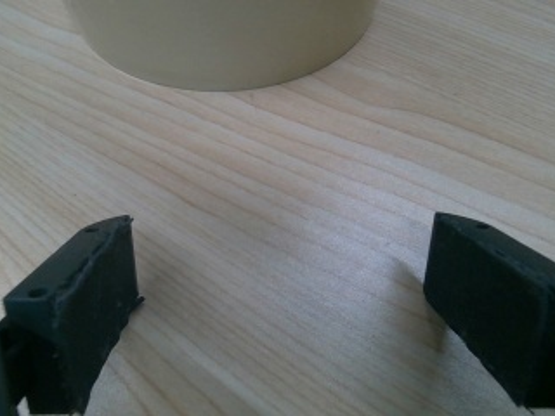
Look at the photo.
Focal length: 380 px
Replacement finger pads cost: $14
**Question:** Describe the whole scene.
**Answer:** A light wooden surface with visible grain fills most of the view. Two black gripper fingers reach in from the lower left and lower right, with nothing between them. At the top is the lower part of a smooth, rounded beige object.

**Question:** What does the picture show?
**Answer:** The picture shows an open black gripper over a pale wooden surface, with a rounded beige object near the top.

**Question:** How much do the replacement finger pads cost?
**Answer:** The replacement finger pads cost $14.

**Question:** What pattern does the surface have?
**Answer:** Wood grain lines

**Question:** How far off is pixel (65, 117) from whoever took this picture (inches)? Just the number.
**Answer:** 5.0

